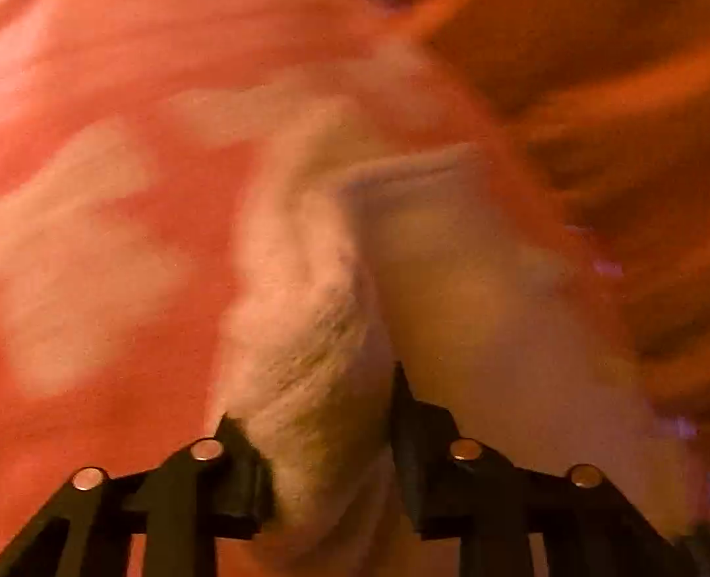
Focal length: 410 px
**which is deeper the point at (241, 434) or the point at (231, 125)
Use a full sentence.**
Looking at the point at (241, 434) and the point at (231, 125), the one further back is the point at (231, 125).

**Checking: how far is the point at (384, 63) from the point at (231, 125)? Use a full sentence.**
A string stretched from the point at (384, 63) to the point at (231, 125) would measure 0.174 meters.

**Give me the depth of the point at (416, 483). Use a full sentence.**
The point at (416, 483) has a depth from the camera of 0.076 meters.

